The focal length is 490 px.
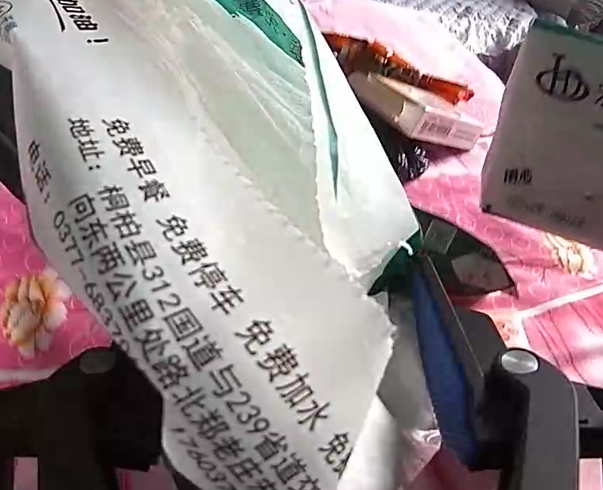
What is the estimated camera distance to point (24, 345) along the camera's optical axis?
20.9cm

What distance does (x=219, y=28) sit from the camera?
85mm

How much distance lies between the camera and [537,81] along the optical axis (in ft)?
0.557

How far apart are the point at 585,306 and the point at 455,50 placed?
0.409m

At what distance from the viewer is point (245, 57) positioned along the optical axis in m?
0.086

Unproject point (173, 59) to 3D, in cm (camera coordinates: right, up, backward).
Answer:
(-2.2, 3.0, -7.5)

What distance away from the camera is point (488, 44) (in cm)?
119.6

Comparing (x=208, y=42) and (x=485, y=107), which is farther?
(x=485, y=107)

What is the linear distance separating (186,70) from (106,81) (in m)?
0.016

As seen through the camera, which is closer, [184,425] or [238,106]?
[184,425]

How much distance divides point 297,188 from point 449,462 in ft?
0.589

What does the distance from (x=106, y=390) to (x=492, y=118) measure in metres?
0.458

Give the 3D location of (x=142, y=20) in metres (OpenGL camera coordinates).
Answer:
(-0.028, 0.038, -0.075)

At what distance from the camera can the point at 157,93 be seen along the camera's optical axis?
0.226ft

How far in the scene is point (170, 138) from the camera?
0.066 m

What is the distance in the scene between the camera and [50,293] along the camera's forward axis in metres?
0.232

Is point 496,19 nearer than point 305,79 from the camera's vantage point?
No

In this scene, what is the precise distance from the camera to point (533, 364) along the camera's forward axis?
0.078 meters

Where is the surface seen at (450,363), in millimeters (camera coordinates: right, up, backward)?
(26, -22, -84)

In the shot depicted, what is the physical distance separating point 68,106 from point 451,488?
212 millimetres

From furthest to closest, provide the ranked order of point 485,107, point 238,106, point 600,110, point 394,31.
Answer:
point 394,31, point 485,107, point 600,110, point 238,106

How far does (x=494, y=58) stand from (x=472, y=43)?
0.274ft

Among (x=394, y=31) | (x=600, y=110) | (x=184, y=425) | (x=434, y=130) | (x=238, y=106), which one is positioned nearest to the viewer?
(x=184, y=425)
